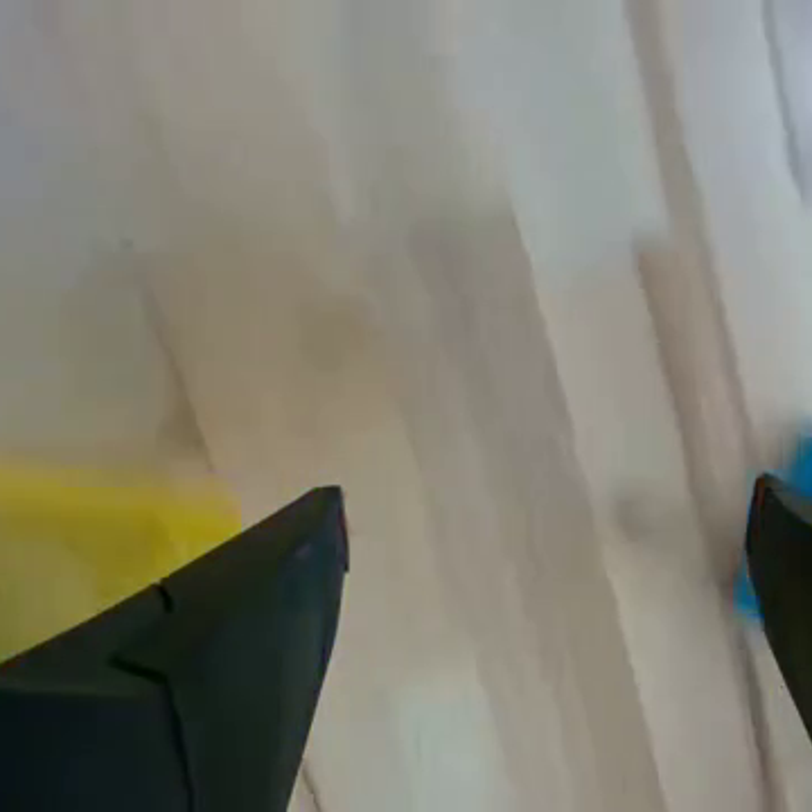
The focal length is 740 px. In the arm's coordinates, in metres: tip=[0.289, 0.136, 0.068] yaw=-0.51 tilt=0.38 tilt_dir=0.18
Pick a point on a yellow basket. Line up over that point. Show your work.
Yellow basket: at (25, 544)
Where the gripper would land: (435, 434)
Offset right in the picture: about -0.093 m
Offset up in the picture: about -0.020 m
Picture right, in the arm's axes = (cos(yaw), sin(yaw)) = (cos(-0.51), sin(-0.51)) = (0.873, -0.488)
Picture up, in the arm's axes = (-sin(yaw), cos(yaw)) = (0.488, 0.873)
Move = offset right * picture right + offset up * picture up = -0.093 * (0.873, -0.488) + (-0.020) * (0.488, 0.873) = (-0.091, 0.028) m
New position = tip + move = (0.289, 0.136) + (-0.091, 0.028) = (0.198, 0.164) m
Length of the move = sqrt((-0.091)^2 + 0.028^2) = 0.095 m
Lined up to begin with (within 0.02 m)? 0.095 >= 0.02, so no
